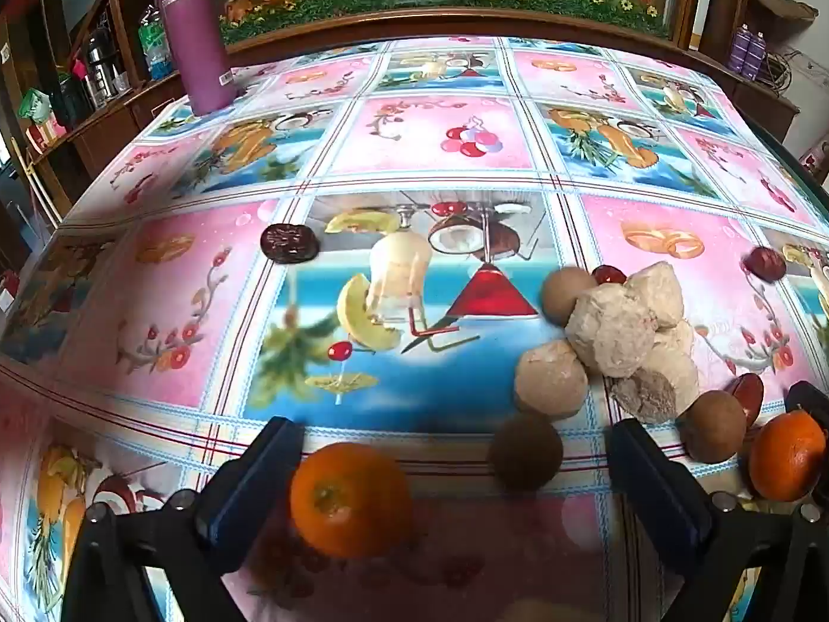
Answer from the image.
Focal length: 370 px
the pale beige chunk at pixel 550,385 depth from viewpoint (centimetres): 10.8
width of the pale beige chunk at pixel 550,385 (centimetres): 2.3
